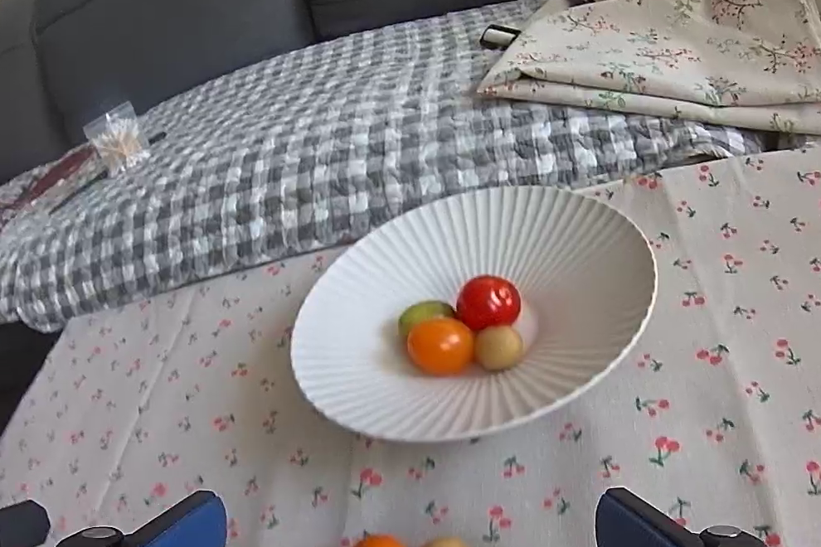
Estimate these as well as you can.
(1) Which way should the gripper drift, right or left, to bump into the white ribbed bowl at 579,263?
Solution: Right.
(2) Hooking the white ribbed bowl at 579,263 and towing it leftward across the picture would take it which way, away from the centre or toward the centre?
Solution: Toward the centre.
